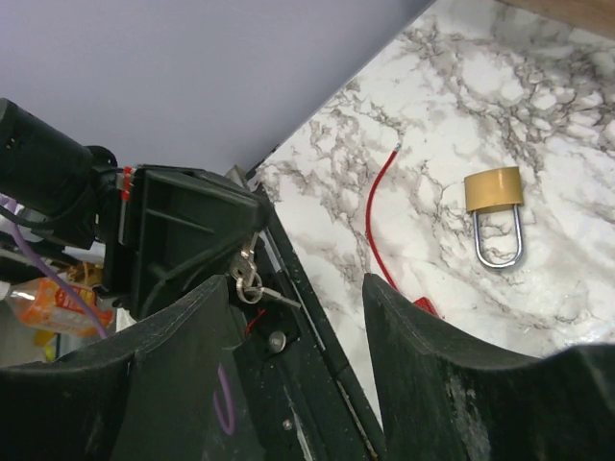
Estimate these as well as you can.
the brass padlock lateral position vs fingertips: right: 20.5 centimeters
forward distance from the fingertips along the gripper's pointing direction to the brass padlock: 21.2 centimeters
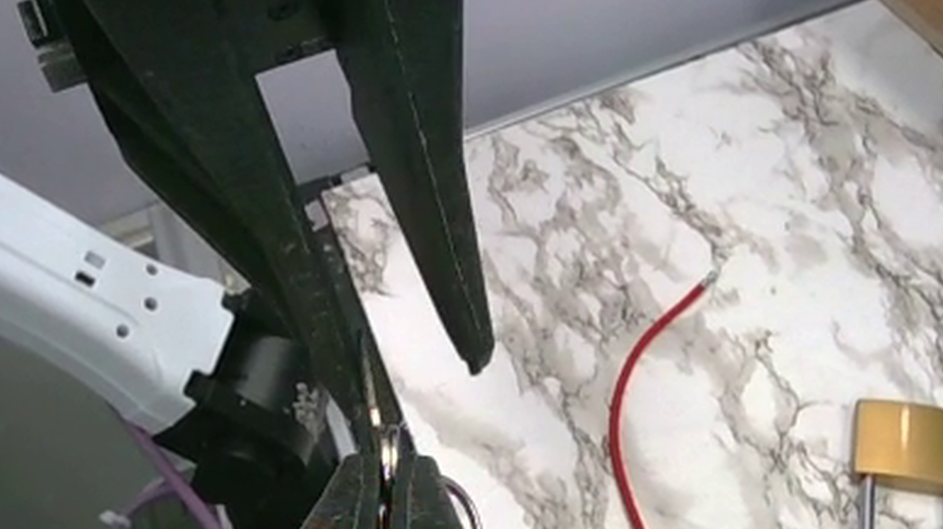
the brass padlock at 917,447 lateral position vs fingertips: right: 25.8 centimeters
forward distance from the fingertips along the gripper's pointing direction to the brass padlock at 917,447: 19.7 centimeters
